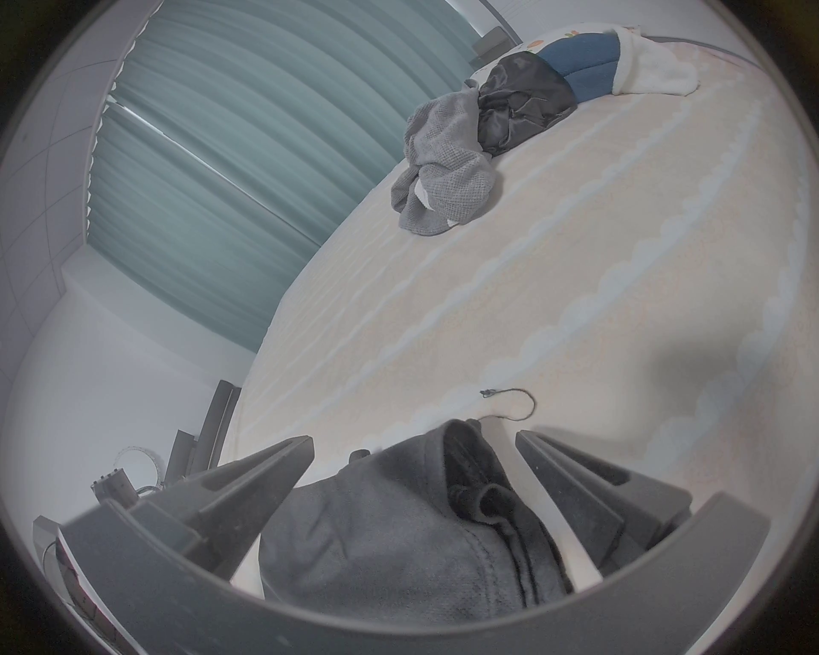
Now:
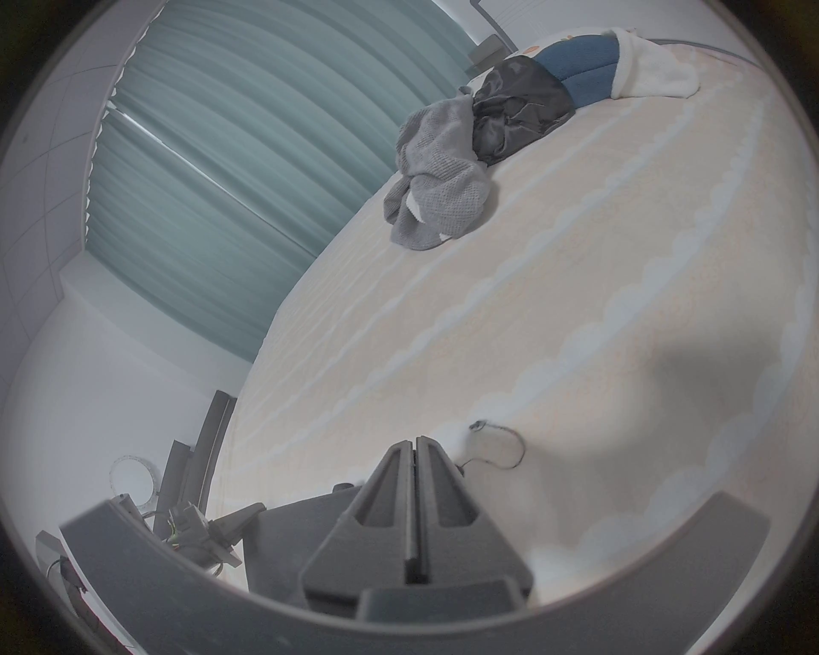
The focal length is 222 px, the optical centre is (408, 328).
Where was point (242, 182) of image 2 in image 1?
[245, 173]
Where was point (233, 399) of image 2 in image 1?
[237, 389]
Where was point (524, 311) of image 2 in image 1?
[527, 286]
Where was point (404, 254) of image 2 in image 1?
[412, 240]
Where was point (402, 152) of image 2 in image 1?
[410, 143]
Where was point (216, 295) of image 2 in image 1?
[219, 286]
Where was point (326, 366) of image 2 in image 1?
[337, 347]
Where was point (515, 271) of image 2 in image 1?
[519, 252]
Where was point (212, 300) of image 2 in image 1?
[216, 291]
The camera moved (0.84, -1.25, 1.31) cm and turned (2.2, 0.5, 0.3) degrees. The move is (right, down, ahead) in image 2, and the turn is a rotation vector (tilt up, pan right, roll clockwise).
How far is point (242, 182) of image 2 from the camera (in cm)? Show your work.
Same point in image 1: (245, 173)
Lens distortion: too large to triangulate
Estimated depth: about 103.6 cm
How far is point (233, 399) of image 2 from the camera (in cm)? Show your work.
Same point in image 1: (237, 389)
Lens distortion: too large to triangulate
Estimated depth: about 186.0 cm
